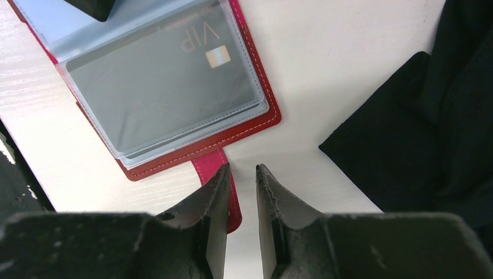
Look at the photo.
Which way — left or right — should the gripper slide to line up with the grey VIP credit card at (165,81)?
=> left
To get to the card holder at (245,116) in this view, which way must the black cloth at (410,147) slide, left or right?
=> left
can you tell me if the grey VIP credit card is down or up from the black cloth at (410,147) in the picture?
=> up
